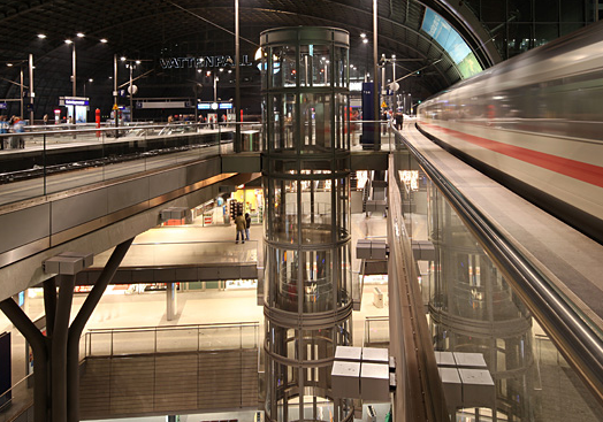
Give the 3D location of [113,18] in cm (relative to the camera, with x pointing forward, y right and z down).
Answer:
(5498, -1625, -1658)

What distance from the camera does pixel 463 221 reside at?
16.4ft

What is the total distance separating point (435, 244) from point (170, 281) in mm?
19990

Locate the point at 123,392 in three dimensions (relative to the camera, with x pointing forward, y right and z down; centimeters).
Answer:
(1948, -555, 569)

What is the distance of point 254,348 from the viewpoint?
2080 centimetres

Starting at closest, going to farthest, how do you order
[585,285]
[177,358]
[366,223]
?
1. [585,285]
2. [366,223]
3. [177,358]

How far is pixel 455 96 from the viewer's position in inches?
607

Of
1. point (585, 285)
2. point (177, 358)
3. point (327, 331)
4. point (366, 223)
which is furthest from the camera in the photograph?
point (177, 358)

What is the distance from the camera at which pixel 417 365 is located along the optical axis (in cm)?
343

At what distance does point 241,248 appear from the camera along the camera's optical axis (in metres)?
28.2

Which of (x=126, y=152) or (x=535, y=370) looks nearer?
(x=535, y=370)

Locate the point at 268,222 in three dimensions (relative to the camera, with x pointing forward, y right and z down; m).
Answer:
(13.93, -0.72, 0.26)

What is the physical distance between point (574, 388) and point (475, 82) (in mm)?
10572

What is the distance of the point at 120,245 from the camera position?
47.2 feet

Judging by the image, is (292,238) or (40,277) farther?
(292,238)

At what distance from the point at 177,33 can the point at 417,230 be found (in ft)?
214

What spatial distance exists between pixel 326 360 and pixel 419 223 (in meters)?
6.27

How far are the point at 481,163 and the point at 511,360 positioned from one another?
903cm

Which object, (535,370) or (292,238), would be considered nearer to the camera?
(535,370)

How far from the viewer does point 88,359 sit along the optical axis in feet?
64.0

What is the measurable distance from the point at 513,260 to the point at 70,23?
5707cm

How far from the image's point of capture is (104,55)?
6970cm

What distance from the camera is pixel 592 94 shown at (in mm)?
4816
